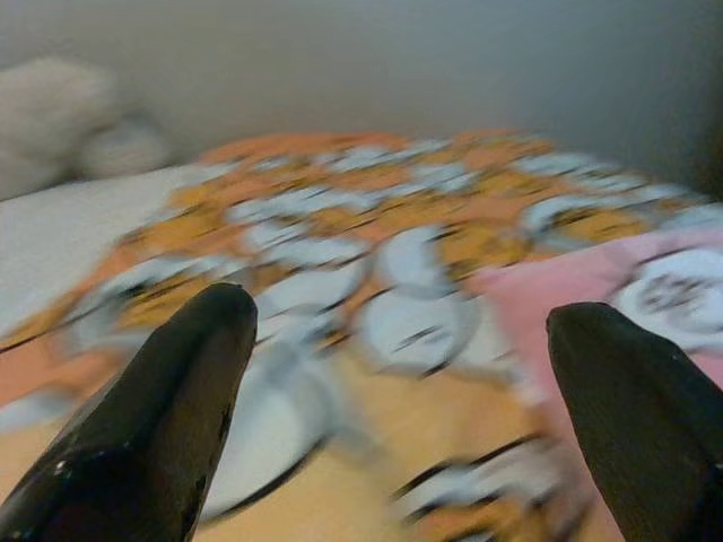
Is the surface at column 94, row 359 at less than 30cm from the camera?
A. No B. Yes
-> A.
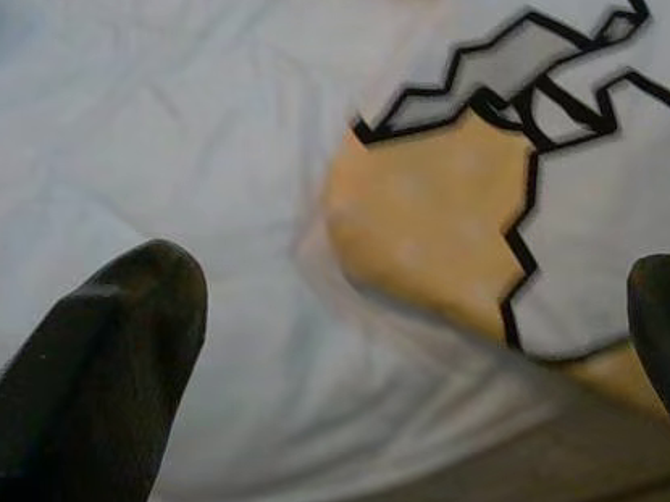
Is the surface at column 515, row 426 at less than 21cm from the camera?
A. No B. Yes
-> A.
